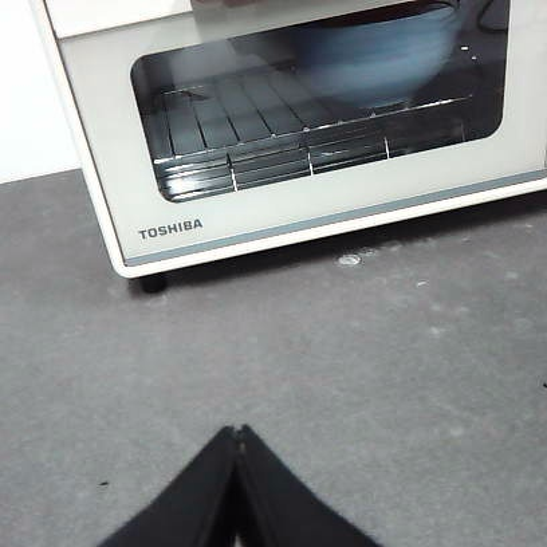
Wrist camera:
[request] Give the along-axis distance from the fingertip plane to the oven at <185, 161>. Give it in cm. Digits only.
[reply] 26.9
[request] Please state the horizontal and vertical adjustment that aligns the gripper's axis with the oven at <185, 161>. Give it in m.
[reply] left 0.030; up 0.034
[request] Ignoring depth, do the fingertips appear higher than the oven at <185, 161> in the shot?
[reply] no
